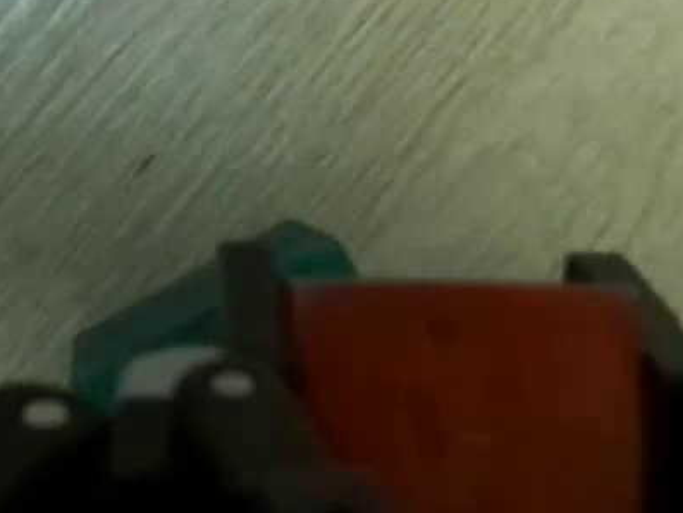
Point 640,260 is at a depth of 272 millimetres.
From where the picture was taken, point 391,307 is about 159 millimetres away.
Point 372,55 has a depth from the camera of 257 millimetres.
